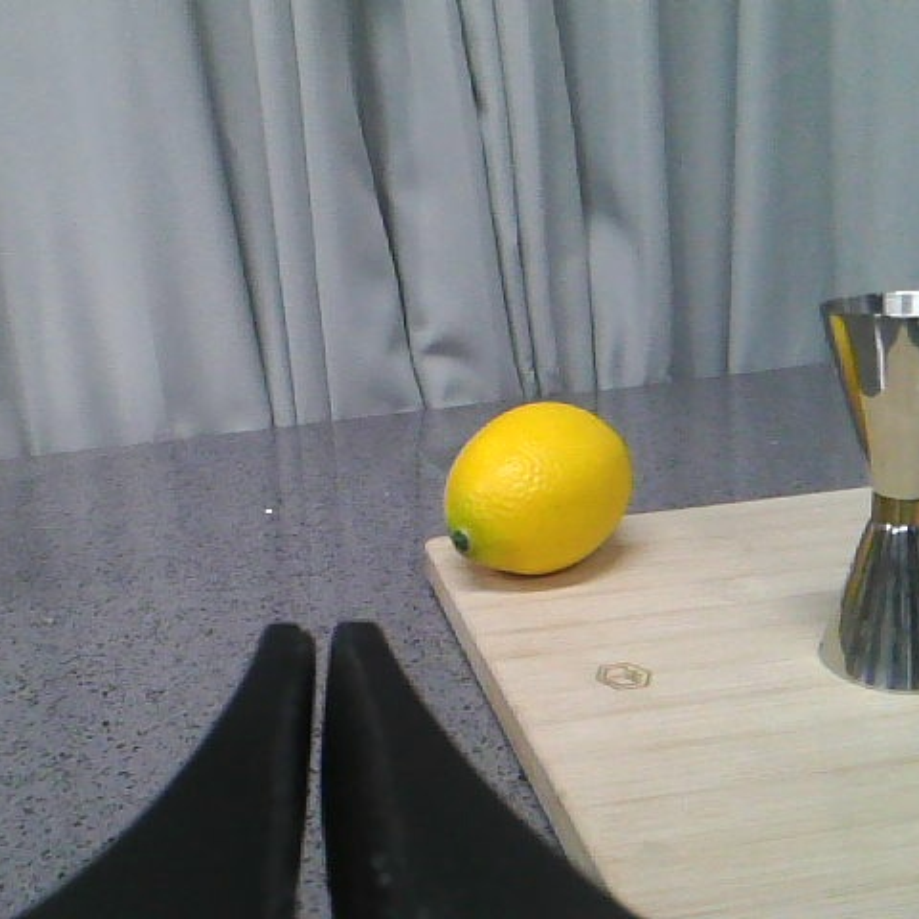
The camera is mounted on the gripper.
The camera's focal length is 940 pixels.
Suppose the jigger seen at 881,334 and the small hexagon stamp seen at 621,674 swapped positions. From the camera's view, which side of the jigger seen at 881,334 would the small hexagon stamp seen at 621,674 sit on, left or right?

right

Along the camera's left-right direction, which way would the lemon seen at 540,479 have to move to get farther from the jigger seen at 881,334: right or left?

left

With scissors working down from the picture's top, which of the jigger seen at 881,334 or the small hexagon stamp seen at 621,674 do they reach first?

the jigger

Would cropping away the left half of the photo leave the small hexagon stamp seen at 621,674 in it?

yes

